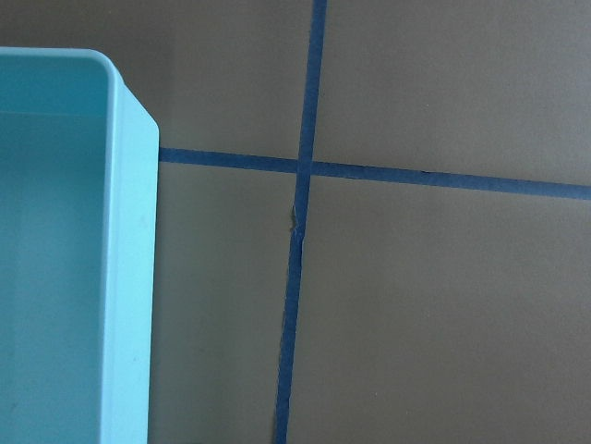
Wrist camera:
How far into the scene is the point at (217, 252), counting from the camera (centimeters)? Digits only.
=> 31.2
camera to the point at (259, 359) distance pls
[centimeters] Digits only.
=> 31.4
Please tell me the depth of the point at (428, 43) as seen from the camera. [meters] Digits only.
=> 0.314
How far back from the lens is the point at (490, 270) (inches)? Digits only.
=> 12.5
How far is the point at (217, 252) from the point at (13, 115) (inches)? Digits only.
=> 6.9
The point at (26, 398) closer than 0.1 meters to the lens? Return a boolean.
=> false
